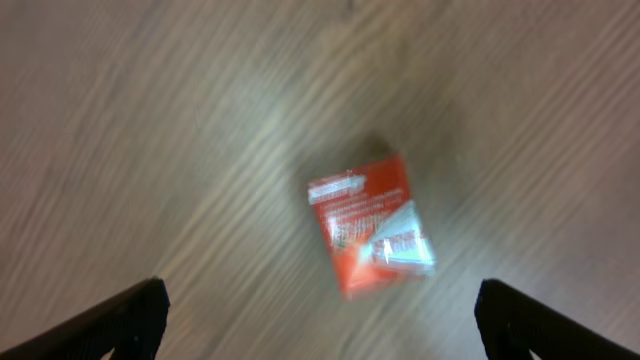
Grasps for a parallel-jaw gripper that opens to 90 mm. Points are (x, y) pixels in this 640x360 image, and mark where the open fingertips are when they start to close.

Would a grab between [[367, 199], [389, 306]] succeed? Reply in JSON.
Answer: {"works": false, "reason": "finger_hits_object"}

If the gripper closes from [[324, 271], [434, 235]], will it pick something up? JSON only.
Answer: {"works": true}

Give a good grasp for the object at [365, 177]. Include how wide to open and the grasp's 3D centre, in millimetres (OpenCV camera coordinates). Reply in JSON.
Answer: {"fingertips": [[313, 237], [423, 202]], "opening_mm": 89, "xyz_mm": [39, 32, 250]}

